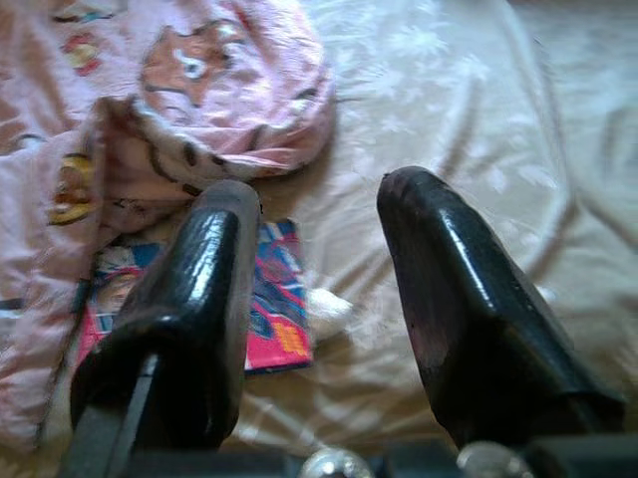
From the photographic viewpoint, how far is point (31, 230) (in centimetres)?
39.1

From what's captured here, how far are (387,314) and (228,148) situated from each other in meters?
0.25

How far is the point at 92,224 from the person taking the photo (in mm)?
391

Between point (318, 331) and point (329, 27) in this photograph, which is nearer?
point (318, 331)

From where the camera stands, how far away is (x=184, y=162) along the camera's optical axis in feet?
1.35

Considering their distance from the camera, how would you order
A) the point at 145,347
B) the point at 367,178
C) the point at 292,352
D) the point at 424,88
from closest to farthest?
the point at 145,347 < the point at 292,352 < the point at 367,178 < the point at 424,88

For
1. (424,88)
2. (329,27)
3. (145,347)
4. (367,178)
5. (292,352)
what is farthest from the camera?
(329,27)

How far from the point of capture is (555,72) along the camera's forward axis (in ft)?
1.81

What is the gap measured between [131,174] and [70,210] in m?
0.07

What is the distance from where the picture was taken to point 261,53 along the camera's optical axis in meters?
0.60

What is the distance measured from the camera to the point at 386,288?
1.291 feet

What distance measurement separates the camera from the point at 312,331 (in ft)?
1.21

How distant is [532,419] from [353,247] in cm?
35.6

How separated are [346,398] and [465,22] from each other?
0.60m

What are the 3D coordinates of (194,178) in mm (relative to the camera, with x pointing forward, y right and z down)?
(424, -133, -61)

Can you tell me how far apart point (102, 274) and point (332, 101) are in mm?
340

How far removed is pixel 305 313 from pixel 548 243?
0.842 ft

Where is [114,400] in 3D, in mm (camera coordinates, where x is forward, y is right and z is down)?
(62, -32, 26)

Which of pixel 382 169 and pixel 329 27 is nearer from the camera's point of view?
pixel 382 169

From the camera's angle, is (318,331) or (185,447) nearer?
(185,447)

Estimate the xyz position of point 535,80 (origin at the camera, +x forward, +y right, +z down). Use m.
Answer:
(0.544, 0.294, -0.213)

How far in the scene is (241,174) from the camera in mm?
429

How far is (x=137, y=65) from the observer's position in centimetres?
63.6
